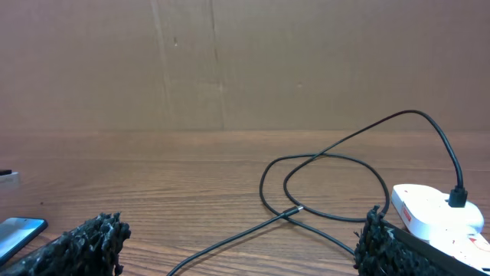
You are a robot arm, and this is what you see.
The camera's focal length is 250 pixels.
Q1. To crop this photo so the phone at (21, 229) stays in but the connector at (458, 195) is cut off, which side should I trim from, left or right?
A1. right

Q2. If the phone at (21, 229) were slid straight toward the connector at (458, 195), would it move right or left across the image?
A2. right

